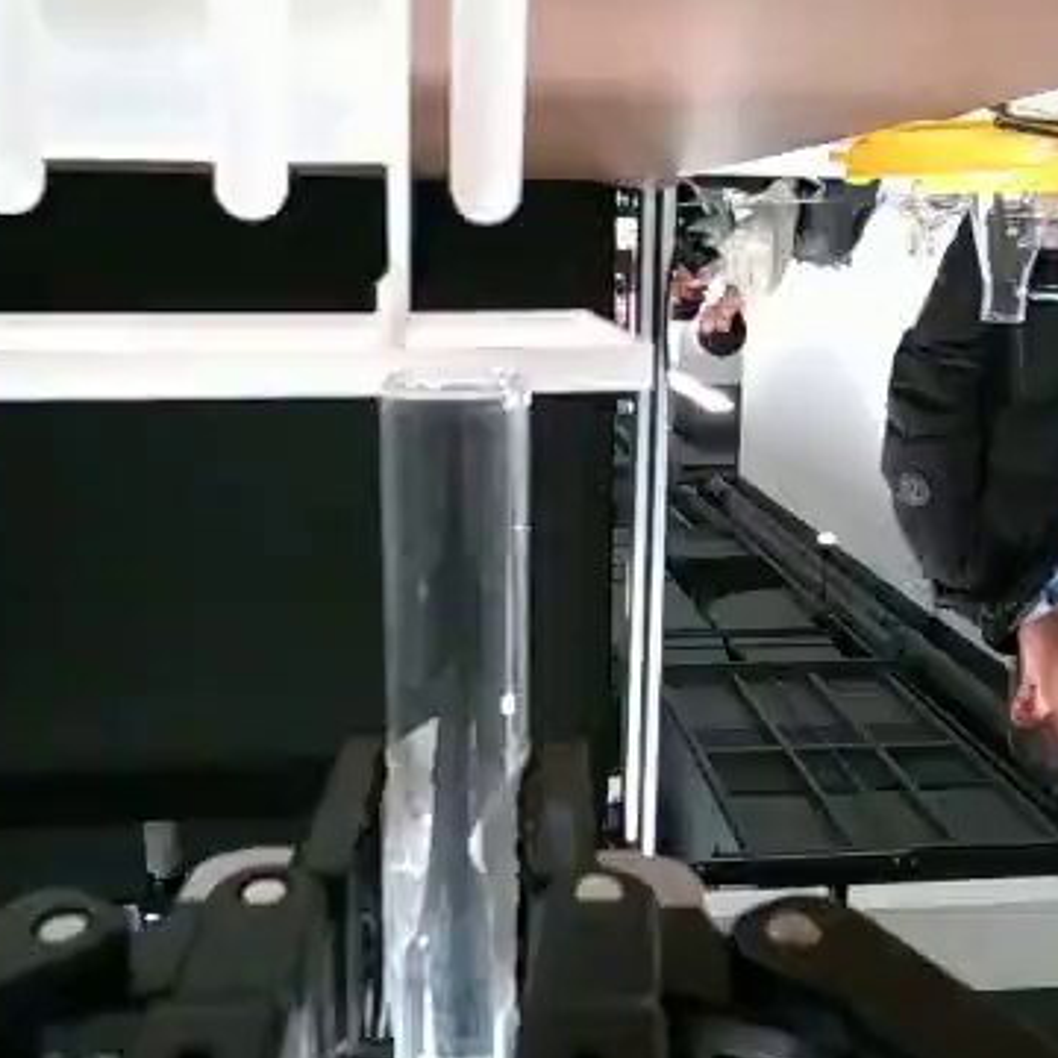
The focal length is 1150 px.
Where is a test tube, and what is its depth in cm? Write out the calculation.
Pixel: (454, 436)
Edge pixels: (389, 746), (527, 746)
Apparent span = 527 - 389 = 138 px
Real span ≈ 1.7 cm
Depth = focal length · real span / apparent span = 1150 · 1.7 / 138 = 14.2 cm
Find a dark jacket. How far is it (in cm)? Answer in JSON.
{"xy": [1003, 421], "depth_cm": 141.5}
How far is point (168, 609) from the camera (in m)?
1.40
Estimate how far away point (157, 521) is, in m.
1.37
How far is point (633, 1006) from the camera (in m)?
0.09
